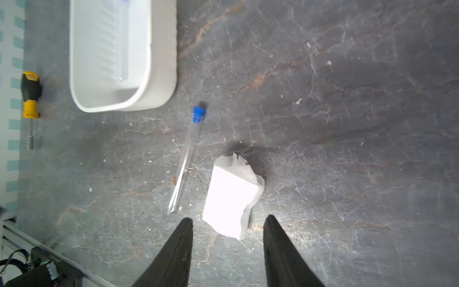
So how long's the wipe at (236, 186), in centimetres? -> Approximately 8.3 cm.
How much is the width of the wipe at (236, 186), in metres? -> Approximately 0.053 m.
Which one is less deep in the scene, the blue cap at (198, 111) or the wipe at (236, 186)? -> The wipe.
